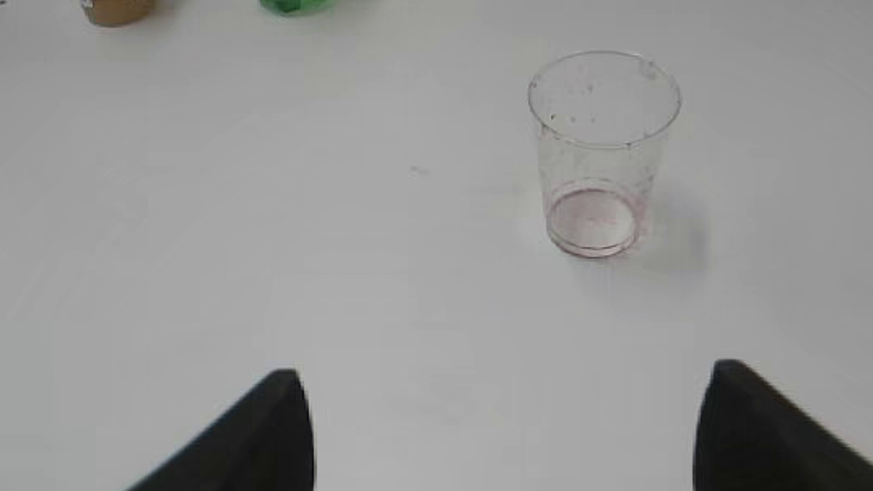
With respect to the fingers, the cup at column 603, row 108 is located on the right.
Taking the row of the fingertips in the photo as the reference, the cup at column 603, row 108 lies above it.
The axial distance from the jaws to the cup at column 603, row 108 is 31.3 cm.
